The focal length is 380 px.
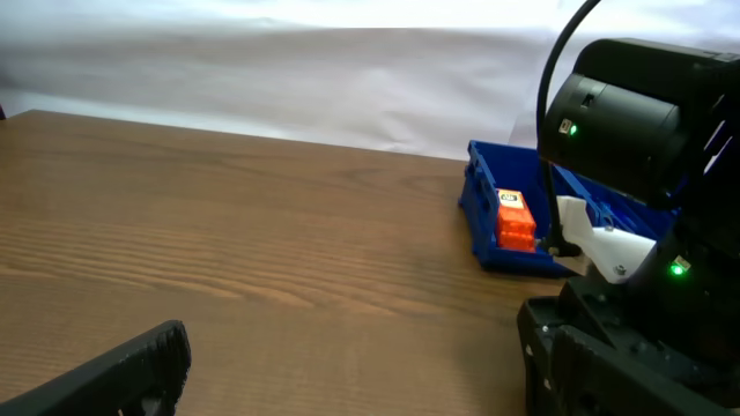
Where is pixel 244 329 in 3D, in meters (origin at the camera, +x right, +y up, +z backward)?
(-0.092, -0.095, -0.294)

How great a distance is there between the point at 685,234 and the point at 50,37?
784 mm

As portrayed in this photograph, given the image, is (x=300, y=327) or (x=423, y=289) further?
(x=423, y=289)

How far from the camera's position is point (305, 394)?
255 millimetres

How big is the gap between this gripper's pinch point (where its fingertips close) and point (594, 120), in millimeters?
146

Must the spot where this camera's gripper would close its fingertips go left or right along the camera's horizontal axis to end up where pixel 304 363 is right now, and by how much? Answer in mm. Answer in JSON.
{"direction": "left", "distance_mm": 43}

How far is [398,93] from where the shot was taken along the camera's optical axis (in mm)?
572

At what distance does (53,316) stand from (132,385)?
0.28 metres

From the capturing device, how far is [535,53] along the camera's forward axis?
0.53 metres

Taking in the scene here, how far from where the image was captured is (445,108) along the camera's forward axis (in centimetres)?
58.0

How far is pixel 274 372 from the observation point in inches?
10.50

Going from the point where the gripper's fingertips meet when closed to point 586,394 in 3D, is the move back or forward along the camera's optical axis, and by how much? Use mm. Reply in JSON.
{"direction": "back", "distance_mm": 20}

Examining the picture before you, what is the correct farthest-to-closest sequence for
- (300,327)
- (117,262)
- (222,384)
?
1. (117,262)
2. (300,327)
3. (222,384)

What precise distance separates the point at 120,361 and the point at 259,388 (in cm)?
20.3

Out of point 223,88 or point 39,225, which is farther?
point 223,88

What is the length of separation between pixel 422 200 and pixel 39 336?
40.4 centimetres

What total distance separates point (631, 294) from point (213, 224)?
37.0 cm

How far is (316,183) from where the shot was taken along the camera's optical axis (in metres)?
0.51

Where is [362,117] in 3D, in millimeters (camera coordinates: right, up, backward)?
(1, 146, -598)

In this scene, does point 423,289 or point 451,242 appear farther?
point 451,242

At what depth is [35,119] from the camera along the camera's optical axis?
583mm

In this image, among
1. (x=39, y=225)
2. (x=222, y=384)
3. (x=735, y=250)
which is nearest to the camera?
(x=735, y=250)

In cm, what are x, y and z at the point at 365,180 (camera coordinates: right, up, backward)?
(0.6, 4.0, -52.8)

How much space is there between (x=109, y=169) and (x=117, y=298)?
248mm

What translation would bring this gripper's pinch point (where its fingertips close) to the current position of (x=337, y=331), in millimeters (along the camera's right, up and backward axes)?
(-20, -63, -207)

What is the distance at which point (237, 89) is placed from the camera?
586 mm

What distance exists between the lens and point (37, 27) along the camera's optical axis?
1.826 ft
